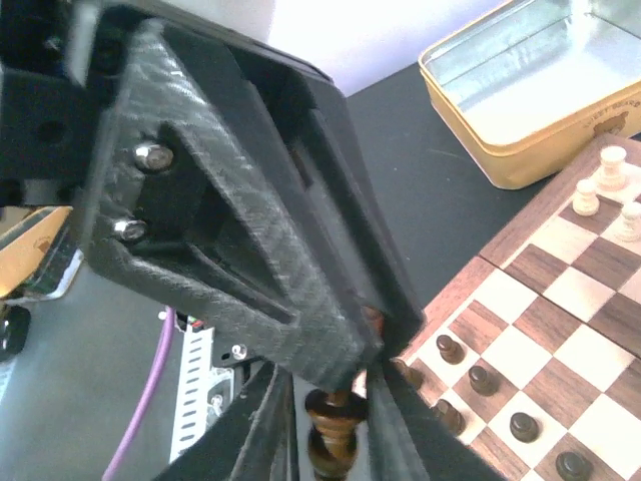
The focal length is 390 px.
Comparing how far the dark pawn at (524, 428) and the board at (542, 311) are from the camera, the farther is the board.
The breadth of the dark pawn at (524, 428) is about 1.6 centimetres.
